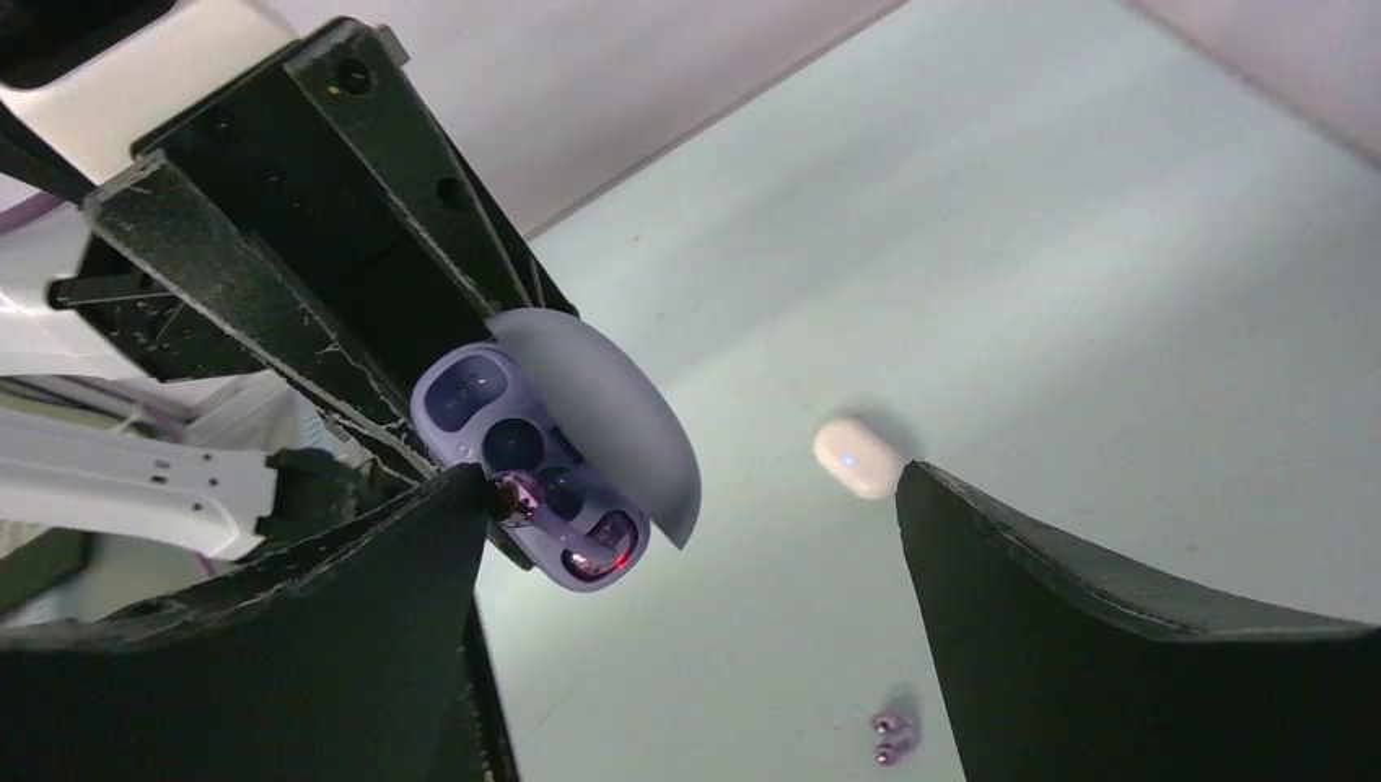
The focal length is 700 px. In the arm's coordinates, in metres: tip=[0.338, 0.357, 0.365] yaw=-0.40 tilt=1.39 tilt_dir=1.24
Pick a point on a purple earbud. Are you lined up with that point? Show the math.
Purple earbud: pixel (518, 496)
Going straight down, the gripper lands at: (693, 474)
Gap right in the picture ≈ -0.034 m
Gap up in the picture ≈ -0.006 m
Picture right, in the arm's axes = (cos(yaw), sin(yaw)) = (cos(-0.40), sin(-0.40)) = (0.921, -0.389)
Picture up, in the arm's axes = (-sin(yaw), cos(yaw)) = (0.389, 0.921)
Move = gap right × picture right + gap up × picture up = -0.034 × (0.921, -0.389) + (-0.006) × (0.389, 0.921) = (-0.034, 0.008) m
Target = tip + move = (0.338, 0.357) + (-0.034, 0.008) = (0.304, 0.365) m
Length of the move = √((-0.034)² + 0.008²) = 0.035 m
Lined up (within 0.02 m)? 0.035 ≥ 0.02, so no
